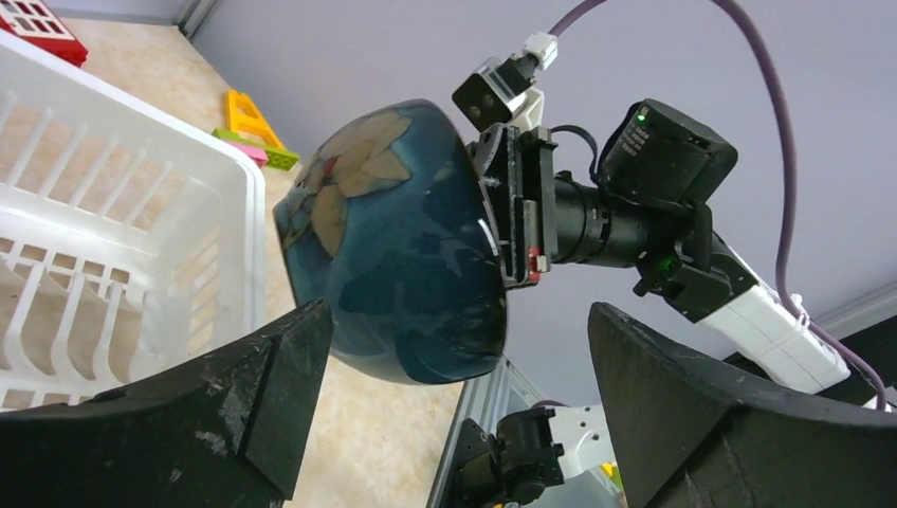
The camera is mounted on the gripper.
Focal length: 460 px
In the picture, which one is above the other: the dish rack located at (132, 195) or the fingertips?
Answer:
In the picture, the dish rack located at (132, 195) is above the fingertips.
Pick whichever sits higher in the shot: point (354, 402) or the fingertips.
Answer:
The fingertips are higher in the shot.
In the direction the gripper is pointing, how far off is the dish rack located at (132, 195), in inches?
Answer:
Something like 8.2 in.
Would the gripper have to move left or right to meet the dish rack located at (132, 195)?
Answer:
Hmm, left.
